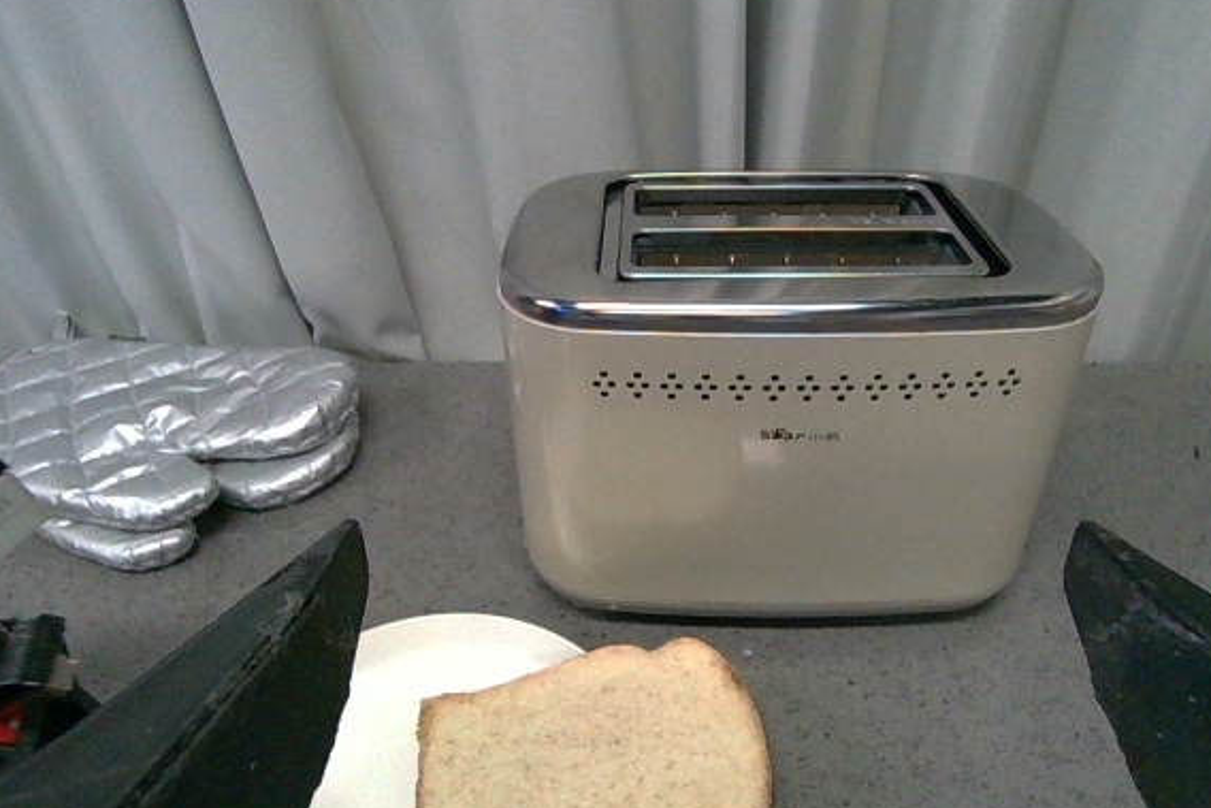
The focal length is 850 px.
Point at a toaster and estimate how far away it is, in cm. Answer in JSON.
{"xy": [792, 384], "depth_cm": 33.5}
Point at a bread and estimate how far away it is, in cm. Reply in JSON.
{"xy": [625, 749], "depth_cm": 33.0}
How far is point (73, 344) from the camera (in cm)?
58.9
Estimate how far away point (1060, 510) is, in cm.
48.8
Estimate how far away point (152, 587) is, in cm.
45.1
